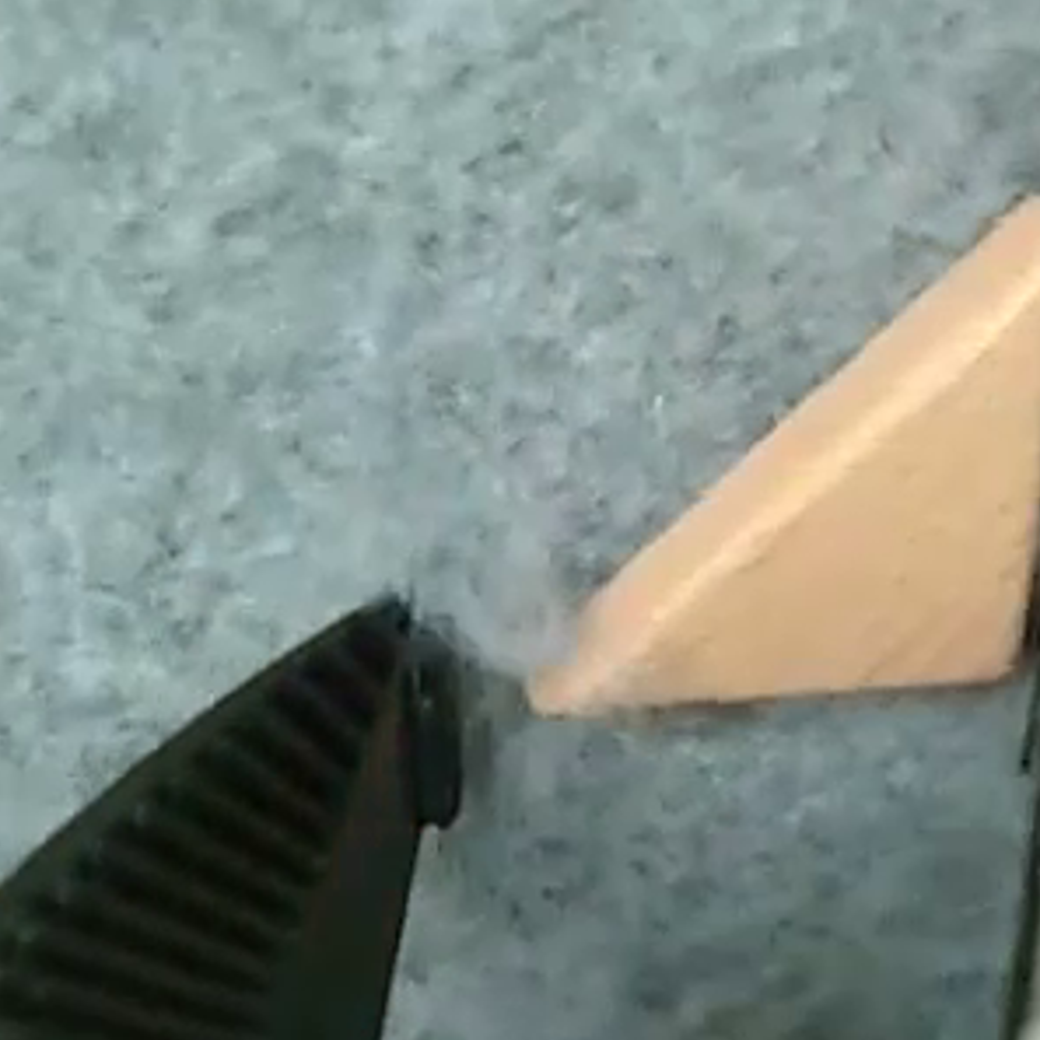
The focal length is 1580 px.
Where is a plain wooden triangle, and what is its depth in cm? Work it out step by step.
Location: (856, 558)
Edges: (774, 432), (999, 673)
Size in the image = √((999 - 774)² + (673 - 432)²) = 330 px
Physical size ≈ 2.4 cm
Depth = focal length · physical size / size in the image = 1580 · 2.4 / 330 = 11.5 cm
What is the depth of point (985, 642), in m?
0.112
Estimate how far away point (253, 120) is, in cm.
10.1
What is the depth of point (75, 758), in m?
0.123
